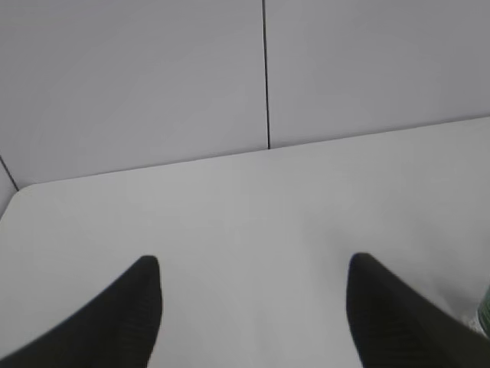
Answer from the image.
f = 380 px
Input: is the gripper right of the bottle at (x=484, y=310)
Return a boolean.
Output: false
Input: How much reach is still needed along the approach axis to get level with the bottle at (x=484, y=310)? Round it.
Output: 15 centimetres
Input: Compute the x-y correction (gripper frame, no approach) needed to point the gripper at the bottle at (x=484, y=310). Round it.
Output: right by 19 centimetres; down by 14 centimetres
